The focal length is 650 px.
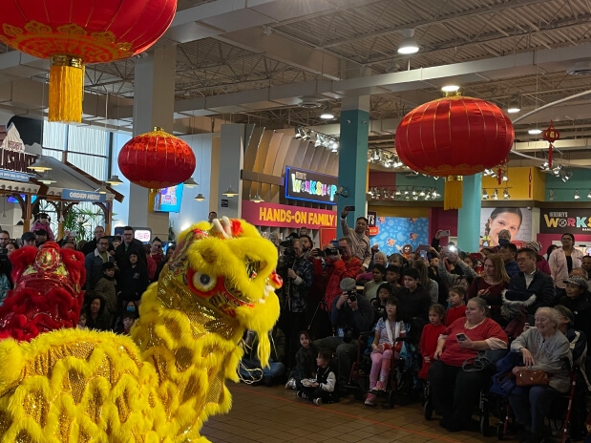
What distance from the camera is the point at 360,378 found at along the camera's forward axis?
622 cm

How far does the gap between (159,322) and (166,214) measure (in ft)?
30.3

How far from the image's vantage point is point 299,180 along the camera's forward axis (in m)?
20.1

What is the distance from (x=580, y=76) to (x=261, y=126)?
327 inches

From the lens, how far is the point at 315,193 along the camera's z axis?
21086 mm

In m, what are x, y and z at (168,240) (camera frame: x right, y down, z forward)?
(-2.34, 0.34, 11.84)

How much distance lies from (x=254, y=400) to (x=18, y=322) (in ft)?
8.45

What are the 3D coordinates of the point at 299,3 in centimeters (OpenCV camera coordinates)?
(4, -264, 788)

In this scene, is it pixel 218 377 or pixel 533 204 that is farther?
pixel 533 204

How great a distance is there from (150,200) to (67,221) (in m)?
7.07

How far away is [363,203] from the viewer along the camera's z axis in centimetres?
1324

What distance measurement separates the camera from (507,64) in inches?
411

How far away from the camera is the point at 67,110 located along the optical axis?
10.1 ft

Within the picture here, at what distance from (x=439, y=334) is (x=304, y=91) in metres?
7.93

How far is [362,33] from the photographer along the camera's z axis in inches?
451

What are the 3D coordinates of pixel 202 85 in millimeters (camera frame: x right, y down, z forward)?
(-2279, -3343, 15818)

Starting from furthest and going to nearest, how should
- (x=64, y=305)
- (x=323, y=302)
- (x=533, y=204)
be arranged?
(x=533, y=204), (x=323, y=302), (x=64, y=305)

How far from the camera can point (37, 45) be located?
2.96 meters

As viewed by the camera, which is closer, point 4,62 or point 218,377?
point 218,377

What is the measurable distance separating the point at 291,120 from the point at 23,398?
1752cm

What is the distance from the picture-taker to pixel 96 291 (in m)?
7.15

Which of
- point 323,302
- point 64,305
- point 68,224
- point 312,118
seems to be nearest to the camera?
point 64,305

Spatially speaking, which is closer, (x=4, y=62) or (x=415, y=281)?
(x=415, y=281)
